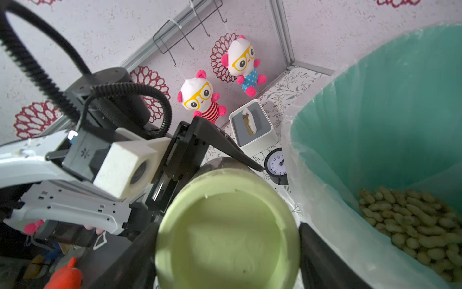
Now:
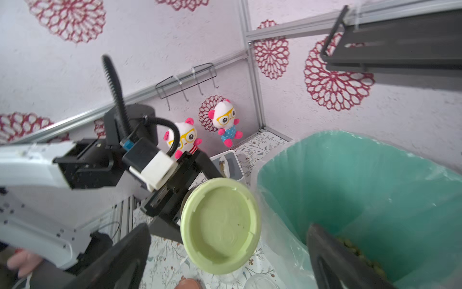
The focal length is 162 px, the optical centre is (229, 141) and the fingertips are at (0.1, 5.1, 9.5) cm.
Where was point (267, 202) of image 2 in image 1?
[309, 168]
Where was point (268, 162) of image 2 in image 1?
[305, 107]
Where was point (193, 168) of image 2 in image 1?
[194, 143]
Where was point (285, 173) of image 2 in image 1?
[331, 119]
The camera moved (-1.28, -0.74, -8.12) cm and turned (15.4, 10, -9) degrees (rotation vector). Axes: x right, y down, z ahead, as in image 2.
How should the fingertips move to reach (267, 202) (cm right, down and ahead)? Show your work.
Same point in image 1: (309, 168)
Lens distortion: small, but non-square pixels can throw off triangulation
Estimated depth ≈ 22.9 cm
Right of the camera ≈ 5.4 cm
Down from the camera ≈ 8.1 cm
From the fingertips = (right, down, depth) - fingertips = (5.4, 8.1, 22.9) - (0.1, 5.1, 9.5) = (5.3, 3.0, 13.4) cm
Between the fingers? no
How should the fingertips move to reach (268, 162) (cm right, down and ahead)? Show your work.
Same point in image 1: (305, 107)
Lens distortion: small
With the camera's turn undone = (305, 107) rotated by (-15.4, -10, 9) degrees = (273, 161)
Disparity in x = 273 - 268 = 5 px, too small to triangulate
Estimated depth ≈ 29.3 cm
Right of the camera ≈ 7.1 cm
Down from the camera ≈ 3.6 cm
From the fingertips = (right, down, depth) - fingertips = (7.1, 3.6, 29.3) - (0.1, 5.1, 9.5) = (7.0, -1.5, 19.8) cm
Between the fingers? no
